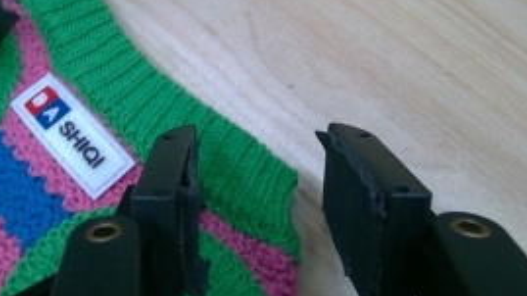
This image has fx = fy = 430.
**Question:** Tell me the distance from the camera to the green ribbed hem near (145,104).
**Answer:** 110mm

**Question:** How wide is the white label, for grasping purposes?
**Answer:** 12mm

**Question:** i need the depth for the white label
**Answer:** 103mm

